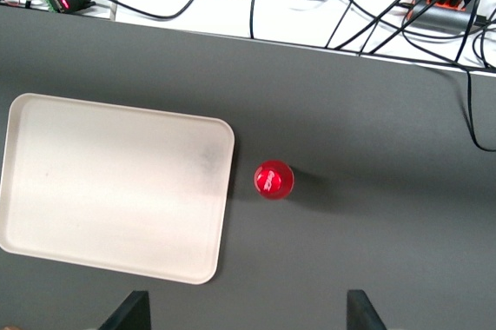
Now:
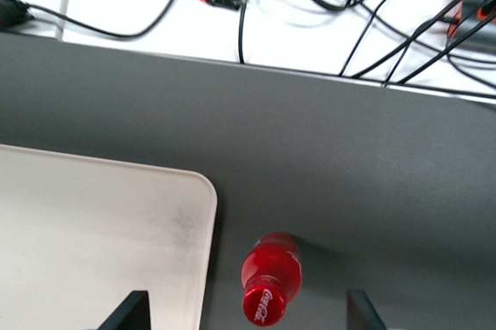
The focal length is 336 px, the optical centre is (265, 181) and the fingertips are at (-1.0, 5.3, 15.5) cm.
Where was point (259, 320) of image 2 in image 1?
[266, 190]
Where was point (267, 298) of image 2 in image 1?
[271, 176]
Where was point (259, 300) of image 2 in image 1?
[266, 179]
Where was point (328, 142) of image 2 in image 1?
[316, 98]
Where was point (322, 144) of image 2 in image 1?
[312, 99]
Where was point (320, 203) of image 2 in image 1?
[310, 142]
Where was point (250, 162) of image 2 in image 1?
[258, 112]
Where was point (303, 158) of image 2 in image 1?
[297, 109]
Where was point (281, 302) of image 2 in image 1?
[280, 181]
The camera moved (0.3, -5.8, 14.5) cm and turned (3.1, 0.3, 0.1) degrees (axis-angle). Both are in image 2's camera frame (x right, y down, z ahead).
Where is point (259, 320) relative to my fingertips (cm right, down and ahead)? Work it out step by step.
Match in image 1: (266, 190)
Lens distortion: small
With the camera's turn undone = (266, 190) rotated by (-3.1, -0.3, -0.1) degrees = (264, 208)
Parallax in y = 208 - 320 = -112 px
Pixels from centre = 208 - 181 = 27 px
Depth = (focal length * move down - pixels from centre * move ahead) / parallax = (336 * (-5.8) - 27 * 14.5) / (-112) = (-1948.8 - 391.5) / (-112) = -2340.3 / (-112) = 20.9 cm
Right of the camera = (x - centre x) * depth / focal length = (259 - 265) * 20.9 / 336 = -0.4 cm
Down from the camera = (y - centre y) * depth / focal length = (320 - 181) * 20.9 / 336 = 8.6 cm
Offset = (right, down, depth) - fingertips = (-0.4, 8.6, 20.9) - (-1.0, 5.3, 15.5) = (0.6, 3.3, 5.4) cm
Between the fingers? no
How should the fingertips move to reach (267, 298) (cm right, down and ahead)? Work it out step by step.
Match in image 1: (271, 176)
Lens distortion: small
With the camera's turn undone = (271, 176) rotated by (-3.1, -0.3, -0.1) degrees = (269, 194)
Parallax in y = 194 - 298 = -104 px
Pixels from centre = 194 - 181 = 13 px
Depth = (focal length * move down - pixels from centre * move ahead) / parallax = (336 * (-5.8) - 13 * 14.5) / (-104) = (-1948.8 - 188.5) / (-104) = -2137.3 / (-104) = 20.6 cm
Right of the camera = (x - centre x) * depth / focal length = (267 - 265) * 20.6 / 336 = 0.1 cm
Down from the camera = (y - centre y) * depth / focal length = (298 - 181) * 20.6 / 336 = 7.2 cm
Offset = (right, down, depth) - fingertips = (0.1, 7.2, 20.6) - (-1.0, 5.3, 15.5) = (1.1, 1.9, 5.1) cm
Between the fingers? no
